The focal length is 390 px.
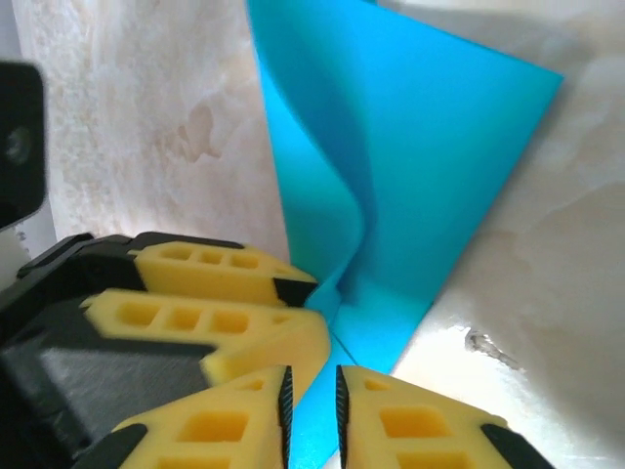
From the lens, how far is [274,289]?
0.131 metres

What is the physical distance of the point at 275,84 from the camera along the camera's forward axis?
0.446 feet

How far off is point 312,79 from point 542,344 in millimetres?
100

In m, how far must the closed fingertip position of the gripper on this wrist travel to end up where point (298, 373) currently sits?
0.014

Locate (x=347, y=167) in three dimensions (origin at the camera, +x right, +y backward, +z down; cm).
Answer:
(1.1, -12.2, -2.2)

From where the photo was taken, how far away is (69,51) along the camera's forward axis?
34.8 centimetres

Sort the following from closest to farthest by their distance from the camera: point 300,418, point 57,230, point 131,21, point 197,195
1. point 300,418
2. point 197,195
3. point 131,21
4. point 57,230

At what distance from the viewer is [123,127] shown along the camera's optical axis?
0.902 ft

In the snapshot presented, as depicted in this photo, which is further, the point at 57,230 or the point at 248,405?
the point at 57,230

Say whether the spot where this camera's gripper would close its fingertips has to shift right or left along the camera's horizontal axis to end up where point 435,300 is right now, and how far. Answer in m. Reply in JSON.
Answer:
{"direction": "right", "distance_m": 0.034}

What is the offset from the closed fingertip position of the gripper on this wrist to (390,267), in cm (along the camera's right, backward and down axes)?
(2.3, -2.3, -2.7)

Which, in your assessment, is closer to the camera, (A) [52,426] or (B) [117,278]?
(A) [52,426]

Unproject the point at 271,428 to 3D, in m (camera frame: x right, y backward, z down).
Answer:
(-0.007, -0.069, 0.034)

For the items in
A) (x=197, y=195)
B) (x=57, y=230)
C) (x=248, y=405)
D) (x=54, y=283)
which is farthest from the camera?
(x=57, y=230)

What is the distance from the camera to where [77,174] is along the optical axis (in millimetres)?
412

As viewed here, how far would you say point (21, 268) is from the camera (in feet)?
0.409

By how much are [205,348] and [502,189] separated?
7.9 centimetres

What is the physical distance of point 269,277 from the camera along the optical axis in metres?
0.130

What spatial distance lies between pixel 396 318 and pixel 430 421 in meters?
0.050

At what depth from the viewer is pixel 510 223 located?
3.52 inches

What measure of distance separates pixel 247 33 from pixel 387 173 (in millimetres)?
87

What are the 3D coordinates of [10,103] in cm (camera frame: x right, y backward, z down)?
(-7.9, -9.9, -3.5)

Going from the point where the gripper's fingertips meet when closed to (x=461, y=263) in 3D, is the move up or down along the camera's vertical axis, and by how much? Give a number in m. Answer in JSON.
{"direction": "up", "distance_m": 0.029}

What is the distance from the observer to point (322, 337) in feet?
0.371

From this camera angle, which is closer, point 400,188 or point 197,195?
point 400,188

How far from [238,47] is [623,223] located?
14.3cm
